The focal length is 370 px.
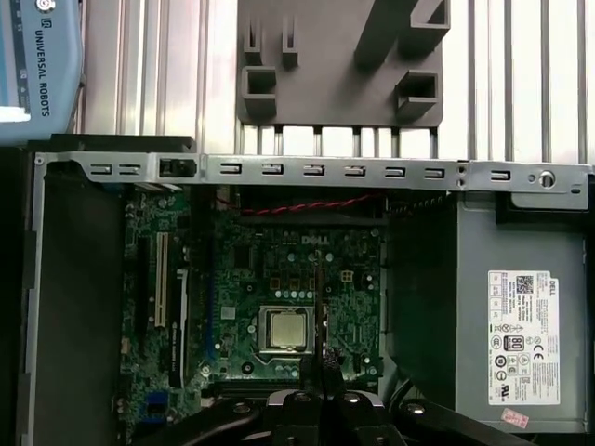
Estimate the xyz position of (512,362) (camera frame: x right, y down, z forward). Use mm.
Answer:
(125, 79, 212)

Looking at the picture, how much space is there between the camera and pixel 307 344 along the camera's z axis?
1.126ft

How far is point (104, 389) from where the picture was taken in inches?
12.22

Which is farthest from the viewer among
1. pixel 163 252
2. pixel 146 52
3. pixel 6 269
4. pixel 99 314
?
pixel 146 52

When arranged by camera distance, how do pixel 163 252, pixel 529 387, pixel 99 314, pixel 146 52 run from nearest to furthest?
1. pixel 529 387
2. pixel 99 314
3. pixel 163 252
4. pixel 146 52

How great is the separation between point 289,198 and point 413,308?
0.147 meters

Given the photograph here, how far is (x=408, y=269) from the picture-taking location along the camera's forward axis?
0.300 m

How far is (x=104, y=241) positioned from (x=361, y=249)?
0.757 feet

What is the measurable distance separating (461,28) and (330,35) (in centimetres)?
14.0

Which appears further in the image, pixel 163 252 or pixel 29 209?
pixel 163 252

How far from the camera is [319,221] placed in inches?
8.26

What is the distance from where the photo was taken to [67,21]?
0.331 m

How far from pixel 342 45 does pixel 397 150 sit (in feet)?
0.389

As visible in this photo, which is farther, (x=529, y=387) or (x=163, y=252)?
(x=163, y=252)

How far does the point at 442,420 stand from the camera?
0.102 meters

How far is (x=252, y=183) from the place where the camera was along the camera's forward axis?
19.6 centimetres

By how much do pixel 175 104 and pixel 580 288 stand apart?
1.190ft

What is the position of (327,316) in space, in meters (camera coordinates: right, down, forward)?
(0.029, 0.085, 0.351)

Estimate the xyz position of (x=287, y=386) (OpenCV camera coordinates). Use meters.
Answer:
(-0.009, 0.150, 0.344)

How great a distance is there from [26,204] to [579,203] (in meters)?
0.302

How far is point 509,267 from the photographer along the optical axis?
214 millimetres

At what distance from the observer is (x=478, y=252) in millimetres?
214

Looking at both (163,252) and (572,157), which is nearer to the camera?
(163,252)
